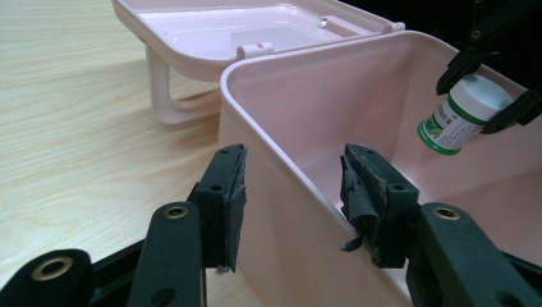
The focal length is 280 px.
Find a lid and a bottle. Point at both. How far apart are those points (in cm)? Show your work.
Lid: pixel (207, 33), depth ~ 25.5 cm
Bottle: pixel (478, 99), depth ~ 19.6 cm
Offset across the image ~ 21.8 cm
Depth offset = 25.5 - 19.6 = 5.9 cm
Distance = sqrt(offset across the image**2 + depth offset**2) = sqrt(21.8**2 + 5.9**2) = 22.6 cm
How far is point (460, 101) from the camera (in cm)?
20.4
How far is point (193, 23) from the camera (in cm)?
26.0
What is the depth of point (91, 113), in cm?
26.0
